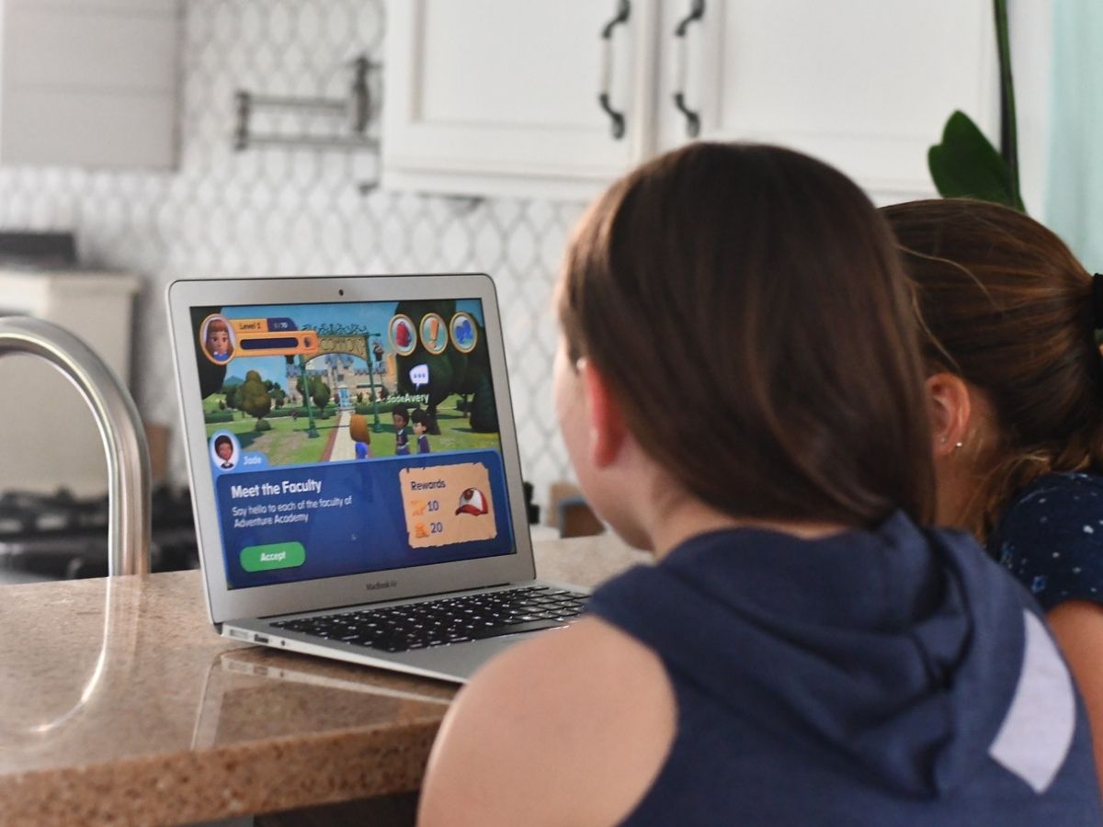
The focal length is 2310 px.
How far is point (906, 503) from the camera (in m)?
1.154
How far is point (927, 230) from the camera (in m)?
1.447
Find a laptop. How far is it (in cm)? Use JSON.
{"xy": [359, 469], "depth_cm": 147.3}
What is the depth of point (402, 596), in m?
1.481
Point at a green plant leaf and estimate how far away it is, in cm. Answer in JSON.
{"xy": [971, 165], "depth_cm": 209.4}
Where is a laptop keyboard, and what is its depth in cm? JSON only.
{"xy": [446, 618], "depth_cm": 142.6}
